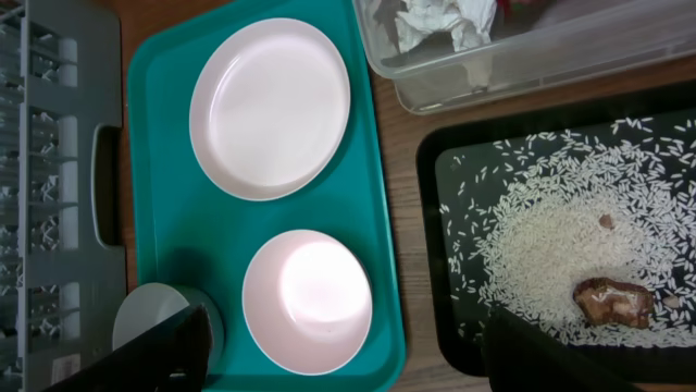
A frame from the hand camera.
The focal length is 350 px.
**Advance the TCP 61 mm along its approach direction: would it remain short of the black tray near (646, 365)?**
Yep.

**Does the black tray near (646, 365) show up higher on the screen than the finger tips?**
Nope.

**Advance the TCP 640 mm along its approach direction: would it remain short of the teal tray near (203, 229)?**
Nope.

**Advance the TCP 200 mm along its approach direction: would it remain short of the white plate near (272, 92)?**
Yep.

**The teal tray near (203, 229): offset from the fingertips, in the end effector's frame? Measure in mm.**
160 mm to the left, 128 mm down and 270 mm forward.

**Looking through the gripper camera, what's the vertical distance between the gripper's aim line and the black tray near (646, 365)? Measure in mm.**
142 mm down.

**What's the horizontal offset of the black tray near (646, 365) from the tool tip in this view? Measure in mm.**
214 mm to the right.

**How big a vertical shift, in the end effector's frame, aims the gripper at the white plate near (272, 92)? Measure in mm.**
15 mm up.

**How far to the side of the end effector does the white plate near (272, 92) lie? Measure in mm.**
78 mm to the left.

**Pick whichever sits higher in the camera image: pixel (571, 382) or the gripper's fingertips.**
The gripper's fingertips.

